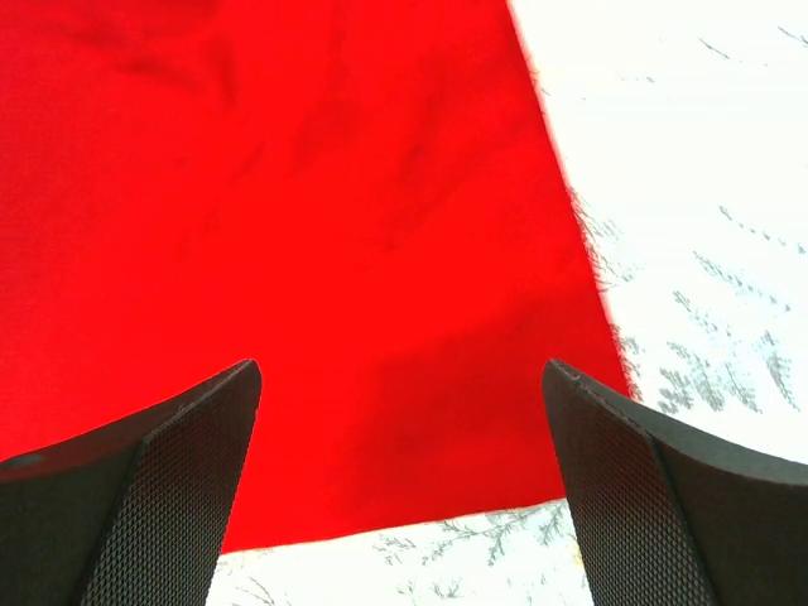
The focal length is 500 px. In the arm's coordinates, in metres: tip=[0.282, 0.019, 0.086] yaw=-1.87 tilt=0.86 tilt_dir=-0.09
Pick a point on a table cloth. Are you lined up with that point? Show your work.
Table cloth: at (674, 101)
Spot straight below the gripper: (442, 345)
Error right in the image ≈ 0.094 m
Error up in the image ≈ 0.100 m
Image right, in the arm's axes = (cos(yaw), sin(yaw)) = (cos(-1.87), sin(-1.87)) = (-0.295, -0.956)
Image up, in the arm's axes = (-sin(yaw), cos(yaw)) = (0.956, -0.295)
Move = error right × image right + error up × image up = 0.094 × (-0.295, -0.956) + 0.100 × (0.956, -0.295) = (0.068, -0.119) m
Target = tip + move = (0.282, 0.019) + (0.068, -0.119) = (0.350, -0.100) m
Length of the move = √(0.068² + (-0.119)²) = 0.137 m
Lined up (within 0.02 m)? 0.137 ≥ 0.02, so no
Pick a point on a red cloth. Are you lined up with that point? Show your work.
Red cloth: at (312, 188)
Spot straight below the gripper: (442, 345)
Error right in the image ≈ -0.061 m
Error up in the image ≈ 0.072 m
Image right, in the arm's axes = (cos(yaw), sin(yaw)) = (cos(-1.87), sin(-1.87)) = (-0.295, -0.956)
Image up, in the arm's axes = (-sin(yaw), cos(yaw)) = (0.956, -0.295)
Move = error right × image right + error up × image up = -0.061 × (-0.295, -0.956) + 0.072 × (0.956, -0.295) = (0.087, 0.037) m
Target = tip + move = (0.282, 0.019) + (0.087, 0.037) = (0.369, 0.056) m
Length of the move = √(0.087² + 0.037²) = 0.095 m
Lined up (within 0.02 m)? 0.095 ≥ 0.02, so no
